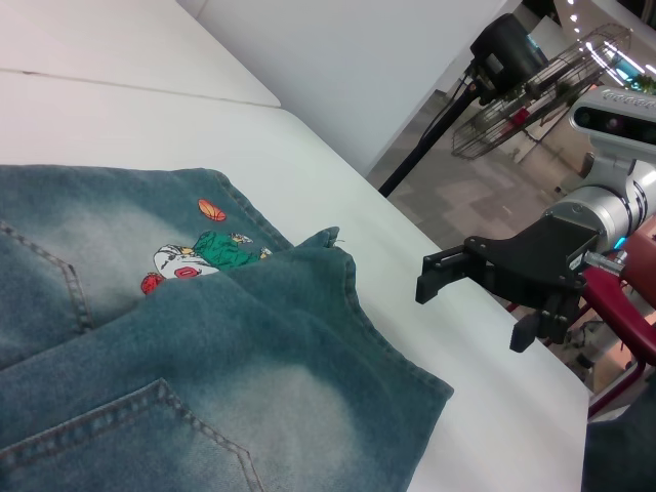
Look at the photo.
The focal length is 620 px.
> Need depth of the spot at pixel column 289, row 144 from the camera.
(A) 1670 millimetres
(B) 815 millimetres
B
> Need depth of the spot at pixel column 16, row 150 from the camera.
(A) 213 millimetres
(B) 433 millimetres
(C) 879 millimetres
B
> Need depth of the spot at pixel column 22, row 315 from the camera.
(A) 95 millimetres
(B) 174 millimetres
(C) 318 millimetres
C
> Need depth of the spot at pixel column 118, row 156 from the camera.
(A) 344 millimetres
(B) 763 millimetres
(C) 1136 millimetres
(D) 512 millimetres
D
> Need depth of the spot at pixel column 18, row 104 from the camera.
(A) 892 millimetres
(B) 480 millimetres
B
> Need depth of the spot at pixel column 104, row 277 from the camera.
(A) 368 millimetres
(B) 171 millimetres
A
